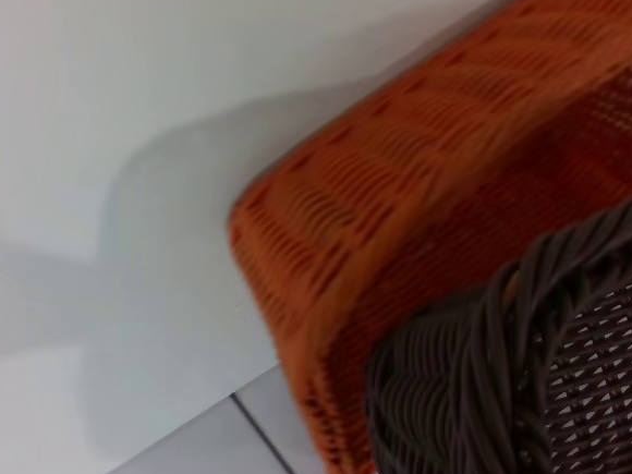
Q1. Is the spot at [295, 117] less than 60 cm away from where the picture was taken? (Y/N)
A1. Y

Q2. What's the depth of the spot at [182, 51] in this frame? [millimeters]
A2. 230

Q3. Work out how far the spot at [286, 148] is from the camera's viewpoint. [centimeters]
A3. 28.5

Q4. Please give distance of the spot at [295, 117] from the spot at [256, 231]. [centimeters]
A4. 5.3

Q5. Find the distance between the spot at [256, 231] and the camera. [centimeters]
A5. 26.4

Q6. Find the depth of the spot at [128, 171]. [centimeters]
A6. 24.7

